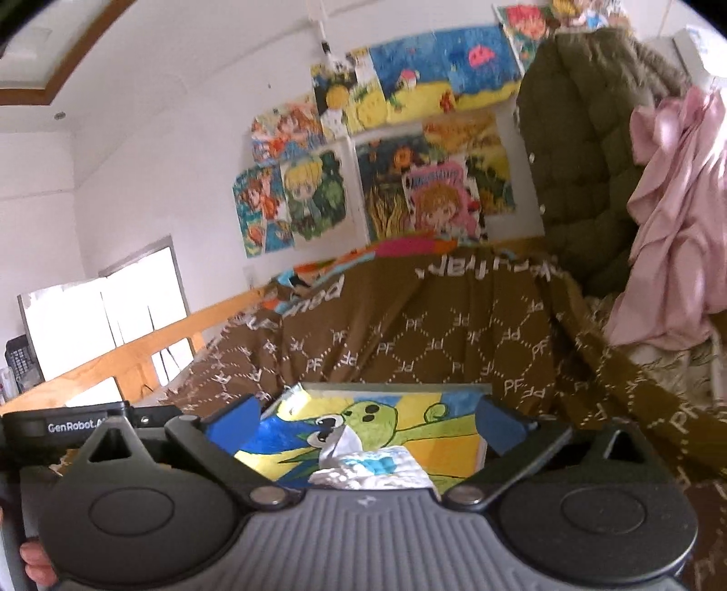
Of the surface at (389,33) and the surface at (450,482), the one sitting further away is the surface at (389,33).
The distance between the camera and the surface at (616,416) comes out to 30.9 cm.
The distance between the camera and the surface at (285,169) comes out to 122.7 cm.
The surface at (401,332) sits 66.9 cm from the camera.
Between the surface at (401,332) and the surface at (616,416), the distance is 43.6 cm.
In this image, the depth of the surface at (588,122) is roughly 52.3 cm.
The distance from the camera to the surface at (237,144) is 125.7 cm.
